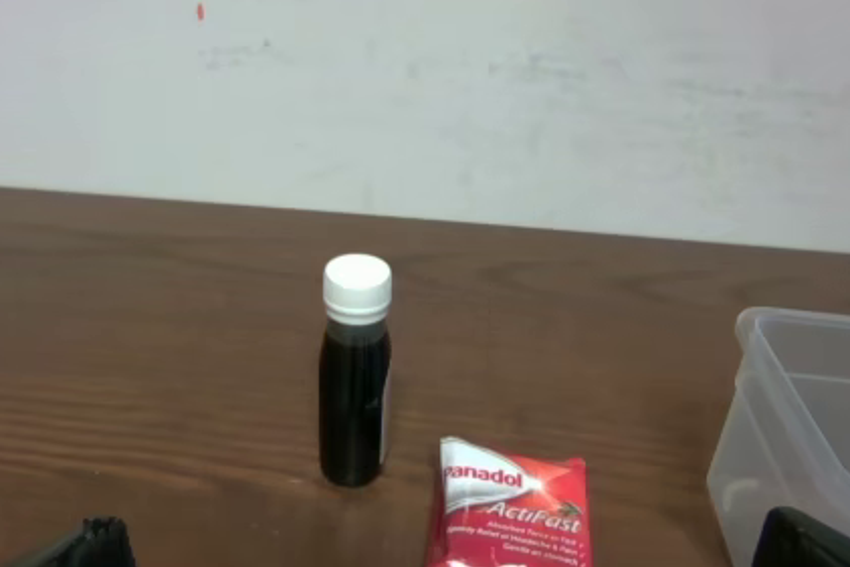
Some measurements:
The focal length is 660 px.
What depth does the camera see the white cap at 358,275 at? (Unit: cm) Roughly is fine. Looking through the camera, the white cap at 358,275 is about 28 cm away.
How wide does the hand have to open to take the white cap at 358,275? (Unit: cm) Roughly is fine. A grasp on the white cap at 358,275 requires a jaw opening of about 3 cm.
